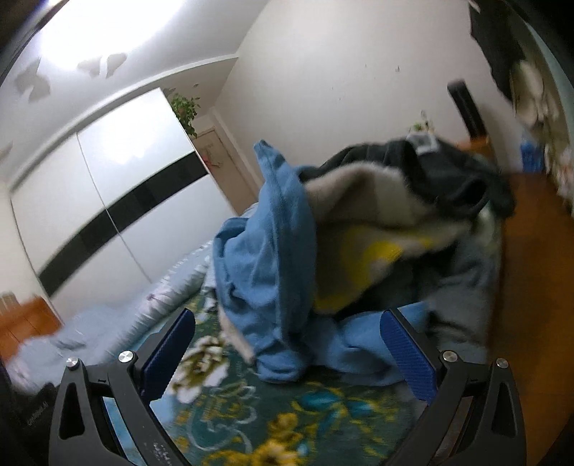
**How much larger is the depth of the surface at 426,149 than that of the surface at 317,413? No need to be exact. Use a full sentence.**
From the camera, the surface at 426,149 is more distant than the surface at 317,413 by 8in.

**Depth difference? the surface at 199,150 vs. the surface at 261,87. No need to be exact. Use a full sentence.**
The surface at 199,150 sits deeper in the scene than the surface at 261,87, by 41in.

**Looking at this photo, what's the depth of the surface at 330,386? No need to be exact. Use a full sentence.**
The estimated depth of the surface at 330,386 from the camera is 7in.

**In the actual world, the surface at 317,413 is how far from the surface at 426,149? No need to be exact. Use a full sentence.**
The surface at 317,413 and the surface at 426,149 are 19in apart.

